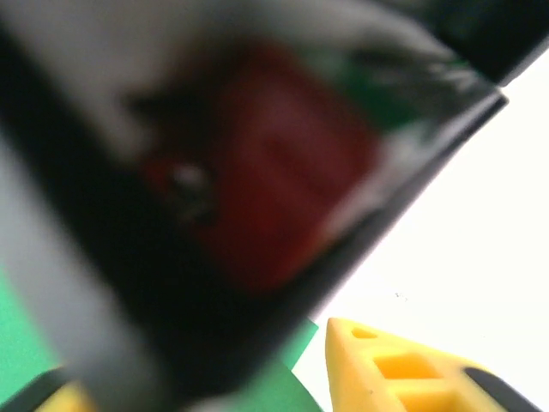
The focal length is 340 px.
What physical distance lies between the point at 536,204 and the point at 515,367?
74 mm

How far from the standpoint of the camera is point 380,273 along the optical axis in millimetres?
143

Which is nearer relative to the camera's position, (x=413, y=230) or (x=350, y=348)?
(x=350, y=348)

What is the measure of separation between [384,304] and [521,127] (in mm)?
117

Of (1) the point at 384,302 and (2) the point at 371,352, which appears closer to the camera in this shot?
(2) the point at 371,352

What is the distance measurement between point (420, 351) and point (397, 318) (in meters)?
0.074

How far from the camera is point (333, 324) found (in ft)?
0.273

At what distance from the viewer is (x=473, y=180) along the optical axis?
15.8cm

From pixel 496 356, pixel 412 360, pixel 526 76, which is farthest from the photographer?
pixel 526 76

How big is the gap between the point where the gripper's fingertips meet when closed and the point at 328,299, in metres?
0.052

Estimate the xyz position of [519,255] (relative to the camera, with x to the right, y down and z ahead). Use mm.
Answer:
(112, 21, 150)

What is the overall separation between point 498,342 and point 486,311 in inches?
0.51

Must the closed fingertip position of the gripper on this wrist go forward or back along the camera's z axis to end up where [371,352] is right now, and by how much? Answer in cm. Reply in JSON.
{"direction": "back", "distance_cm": 2.4}

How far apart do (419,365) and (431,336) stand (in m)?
0.083

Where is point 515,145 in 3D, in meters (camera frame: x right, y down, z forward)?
(0.122, -0.031, 0.165)

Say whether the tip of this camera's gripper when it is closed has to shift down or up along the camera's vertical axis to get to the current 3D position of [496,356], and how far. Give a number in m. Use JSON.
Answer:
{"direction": "down", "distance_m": 0.026}

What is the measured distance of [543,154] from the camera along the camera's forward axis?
0.165 m

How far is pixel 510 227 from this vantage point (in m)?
0.153

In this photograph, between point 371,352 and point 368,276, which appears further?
point 368,276

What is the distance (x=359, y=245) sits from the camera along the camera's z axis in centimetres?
14.9

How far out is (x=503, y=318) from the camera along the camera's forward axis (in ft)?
0.465

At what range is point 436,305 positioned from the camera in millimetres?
141

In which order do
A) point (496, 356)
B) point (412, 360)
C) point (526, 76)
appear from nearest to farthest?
point (412, 360), point (496, 356), point (526, 76)

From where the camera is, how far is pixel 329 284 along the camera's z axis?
143 mm

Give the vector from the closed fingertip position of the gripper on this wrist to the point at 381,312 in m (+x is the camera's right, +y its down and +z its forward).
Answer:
(0.046, 0.008, 0.045)

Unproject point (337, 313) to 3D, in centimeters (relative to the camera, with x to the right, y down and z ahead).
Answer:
(2.8, 4.3, 13.8)

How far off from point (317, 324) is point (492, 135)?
12.7cm
